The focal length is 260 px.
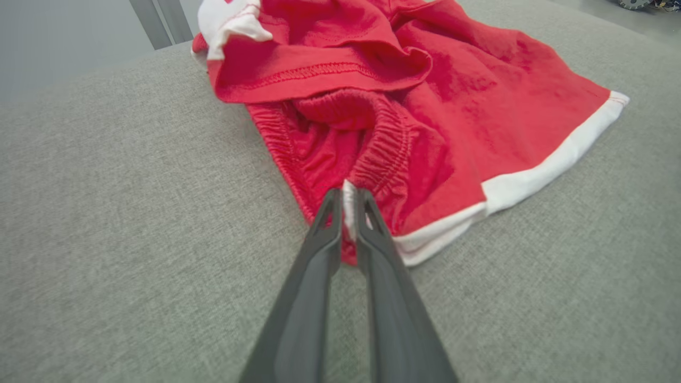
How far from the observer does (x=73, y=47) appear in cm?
41.6

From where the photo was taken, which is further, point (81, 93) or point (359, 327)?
point (81, 93)

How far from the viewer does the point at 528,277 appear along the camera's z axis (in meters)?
0.112

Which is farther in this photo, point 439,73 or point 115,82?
point 115,82

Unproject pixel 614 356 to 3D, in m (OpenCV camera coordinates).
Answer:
(0.112, 0.071, 0.097)

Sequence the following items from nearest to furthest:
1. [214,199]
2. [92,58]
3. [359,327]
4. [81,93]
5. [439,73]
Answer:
[359,327], [214,199], [439,73], [81,93], [92,58]

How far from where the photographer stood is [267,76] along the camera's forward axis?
0.437ft

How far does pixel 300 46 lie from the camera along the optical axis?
0.142 meters

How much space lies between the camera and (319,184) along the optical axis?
12.9 cm

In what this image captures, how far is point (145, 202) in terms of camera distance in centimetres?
12.5

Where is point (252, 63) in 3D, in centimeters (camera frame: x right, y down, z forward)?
(-4.4, -6.1, 13.2)

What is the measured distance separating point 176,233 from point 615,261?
0.681 ft

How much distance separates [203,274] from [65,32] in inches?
22.55

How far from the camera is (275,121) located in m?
0.130

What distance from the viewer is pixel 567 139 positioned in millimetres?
152

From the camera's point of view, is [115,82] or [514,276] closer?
[514,276]

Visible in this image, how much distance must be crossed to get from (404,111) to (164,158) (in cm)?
13.2

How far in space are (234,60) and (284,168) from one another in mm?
60

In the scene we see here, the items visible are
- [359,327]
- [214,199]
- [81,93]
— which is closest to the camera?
[359,327]

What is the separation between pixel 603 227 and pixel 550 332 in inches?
2.78

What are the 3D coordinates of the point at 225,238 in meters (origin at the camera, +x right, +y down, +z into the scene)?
(-0.051, 0.025, 0.115)

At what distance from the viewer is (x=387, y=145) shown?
0.109 m

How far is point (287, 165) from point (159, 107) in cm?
11.8
